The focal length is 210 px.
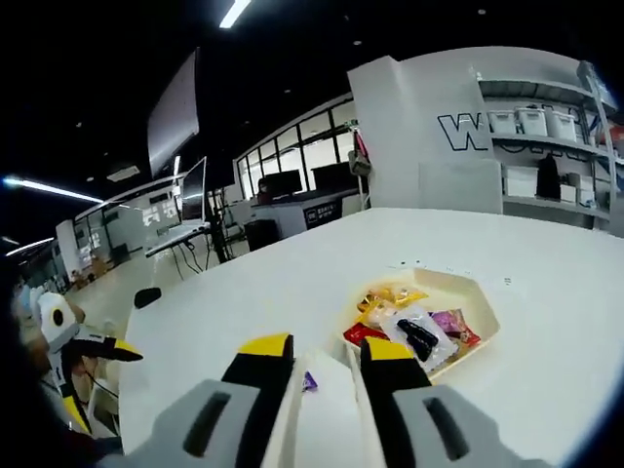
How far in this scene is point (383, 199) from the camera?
2481mm

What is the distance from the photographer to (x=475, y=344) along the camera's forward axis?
0.525ft

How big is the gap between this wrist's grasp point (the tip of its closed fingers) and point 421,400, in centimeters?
8.0

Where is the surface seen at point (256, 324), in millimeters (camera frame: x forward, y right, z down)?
(301, -108, 130)

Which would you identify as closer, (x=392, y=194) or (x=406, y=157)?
(x=406, y=157)

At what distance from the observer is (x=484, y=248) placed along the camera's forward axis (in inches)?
15.83

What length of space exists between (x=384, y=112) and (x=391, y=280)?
8.089 ft

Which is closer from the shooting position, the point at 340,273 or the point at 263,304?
the point at 263,304

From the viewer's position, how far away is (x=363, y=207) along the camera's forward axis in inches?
102.29

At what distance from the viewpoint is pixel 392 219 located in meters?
0.80

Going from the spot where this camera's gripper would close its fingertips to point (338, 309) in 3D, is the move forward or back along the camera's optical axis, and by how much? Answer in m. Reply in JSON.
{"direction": "forward", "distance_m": 0.184}

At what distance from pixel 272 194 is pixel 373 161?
1486 millimetres

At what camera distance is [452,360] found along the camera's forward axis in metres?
0.15

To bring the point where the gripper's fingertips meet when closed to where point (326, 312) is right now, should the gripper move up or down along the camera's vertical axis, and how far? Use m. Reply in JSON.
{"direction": "down", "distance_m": 0.053}

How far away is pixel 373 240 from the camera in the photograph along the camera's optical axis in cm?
59.7

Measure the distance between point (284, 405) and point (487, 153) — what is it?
2.55m

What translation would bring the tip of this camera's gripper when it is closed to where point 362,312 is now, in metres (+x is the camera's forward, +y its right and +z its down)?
(0.147, 0.042, 0.042)

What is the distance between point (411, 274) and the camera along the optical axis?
1.069ft

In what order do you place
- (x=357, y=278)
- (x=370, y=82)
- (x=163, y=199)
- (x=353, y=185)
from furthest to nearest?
(x=163, y=199), (x=353, y=185), (x=370, y=82), (x=357, y=278)

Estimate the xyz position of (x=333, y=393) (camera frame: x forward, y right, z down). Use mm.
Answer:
(169, 10, 153)

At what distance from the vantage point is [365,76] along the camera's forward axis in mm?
1948

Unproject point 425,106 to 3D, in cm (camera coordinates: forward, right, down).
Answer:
(180.9, 119.8, -162.2)

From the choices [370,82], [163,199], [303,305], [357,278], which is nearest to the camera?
[303,305]

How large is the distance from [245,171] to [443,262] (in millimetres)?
6063

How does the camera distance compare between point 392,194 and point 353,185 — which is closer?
point 392,194

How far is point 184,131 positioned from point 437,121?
2457 millimetres

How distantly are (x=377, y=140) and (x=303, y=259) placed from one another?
2266mm
